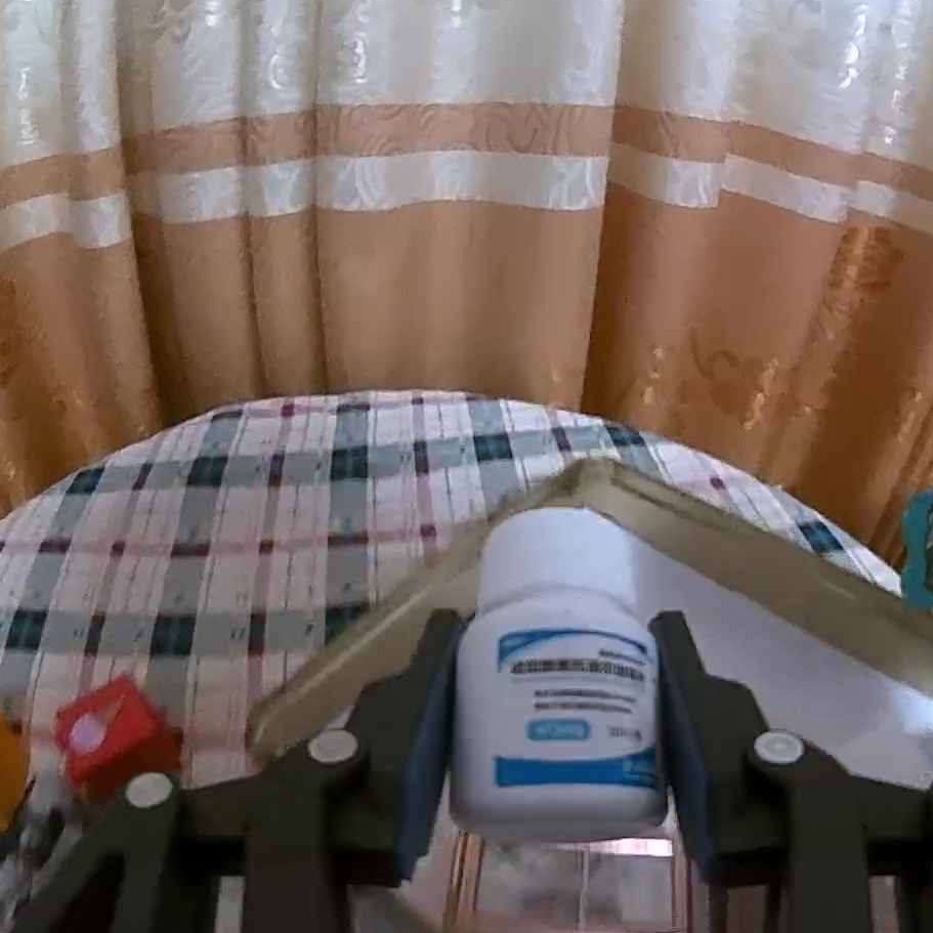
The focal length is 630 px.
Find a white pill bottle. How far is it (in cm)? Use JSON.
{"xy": [559, 694], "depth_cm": 8.7}
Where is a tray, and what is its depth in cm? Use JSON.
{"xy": [831, 582], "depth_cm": 24.4}
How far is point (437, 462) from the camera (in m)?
0.346
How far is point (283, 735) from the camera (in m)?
0.179
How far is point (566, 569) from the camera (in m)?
0.106
